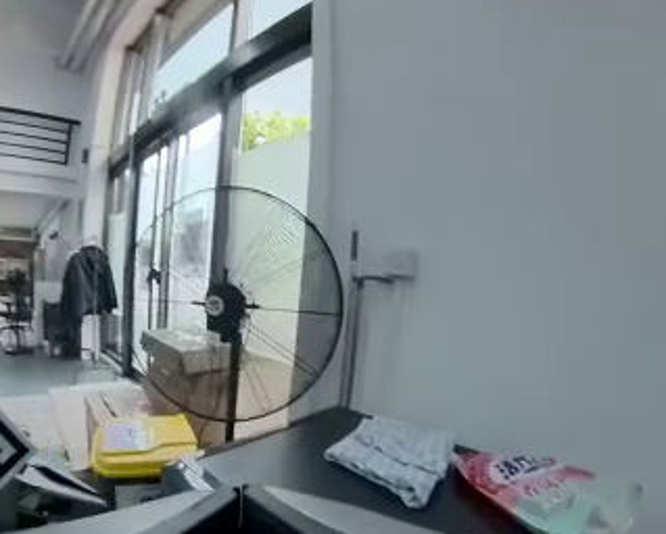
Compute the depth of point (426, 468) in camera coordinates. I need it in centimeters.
Around 41.8 cm
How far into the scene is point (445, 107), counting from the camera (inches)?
Around 38.3 in
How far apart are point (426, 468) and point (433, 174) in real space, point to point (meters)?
Around 0.812 m
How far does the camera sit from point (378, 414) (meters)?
Around 0.965 m
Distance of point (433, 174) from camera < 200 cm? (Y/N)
Y
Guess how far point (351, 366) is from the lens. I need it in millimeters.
Around 978 mm
